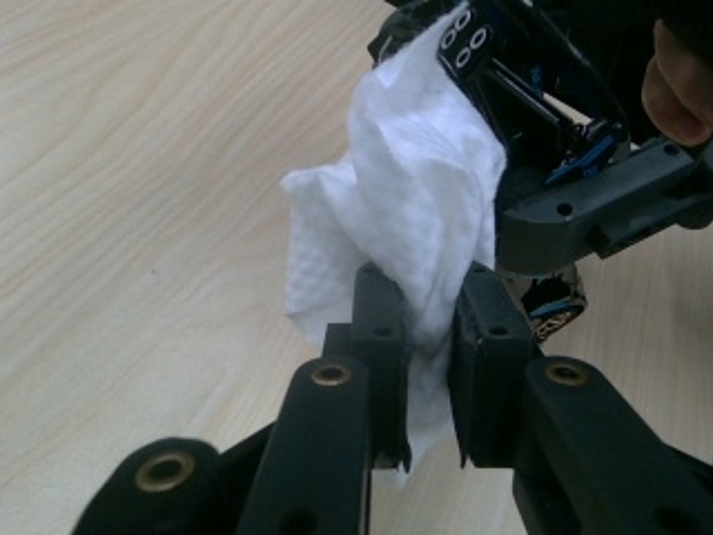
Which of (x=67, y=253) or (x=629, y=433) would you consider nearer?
(x=629, y=433)

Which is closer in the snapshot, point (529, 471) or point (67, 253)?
point (529, 471)

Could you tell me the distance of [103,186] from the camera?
8.63 inches

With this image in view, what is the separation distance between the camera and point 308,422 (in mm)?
61

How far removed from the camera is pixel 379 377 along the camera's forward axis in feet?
0.256

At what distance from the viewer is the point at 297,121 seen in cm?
27.7

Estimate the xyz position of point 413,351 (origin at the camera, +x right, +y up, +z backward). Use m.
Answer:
(0.011, -0.016, -0.093)

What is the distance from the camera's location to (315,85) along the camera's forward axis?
0.299m

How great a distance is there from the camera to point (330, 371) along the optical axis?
0.241 ft

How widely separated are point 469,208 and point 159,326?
0.145m

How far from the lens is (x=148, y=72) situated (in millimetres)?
265

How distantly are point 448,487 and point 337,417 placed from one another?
0.149m

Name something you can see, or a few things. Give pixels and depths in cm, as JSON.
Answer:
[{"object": "white wipe", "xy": [404, 188], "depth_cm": 9.1}]

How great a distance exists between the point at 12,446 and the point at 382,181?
15.2 cm

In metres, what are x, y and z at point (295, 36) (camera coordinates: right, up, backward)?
(-0.040, 0.152, -0.320)

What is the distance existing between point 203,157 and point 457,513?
0.198m

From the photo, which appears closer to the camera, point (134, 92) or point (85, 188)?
point (85, 188)

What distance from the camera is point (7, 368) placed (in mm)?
170
